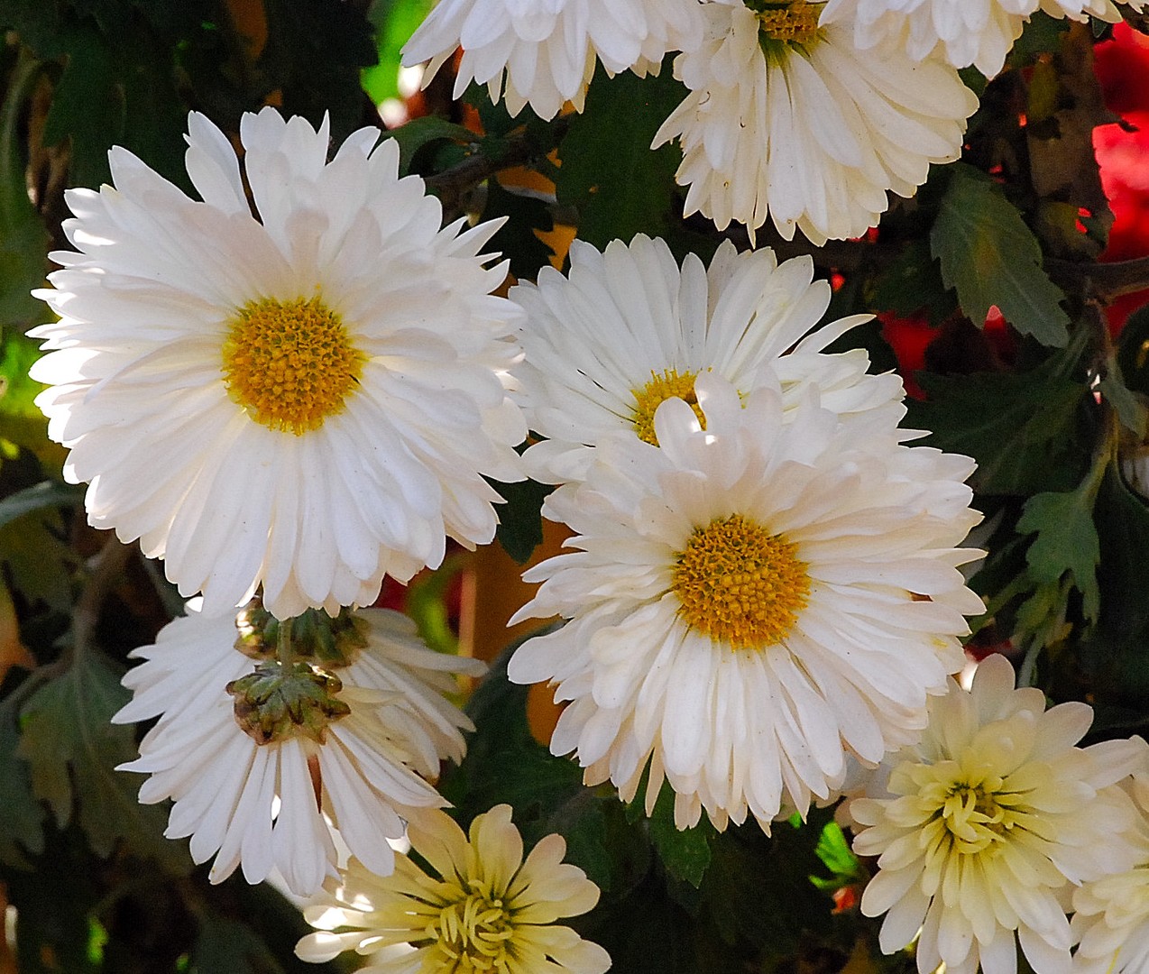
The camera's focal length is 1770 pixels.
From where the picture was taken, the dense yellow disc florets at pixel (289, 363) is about 21.2 centimetres away.
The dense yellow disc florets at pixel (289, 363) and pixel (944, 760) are 10.0 centimetres apart.
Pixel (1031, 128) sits 26.5 centimetres from the camera.
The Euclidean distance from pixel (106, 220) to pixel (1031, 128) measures 13.7 centimetres.
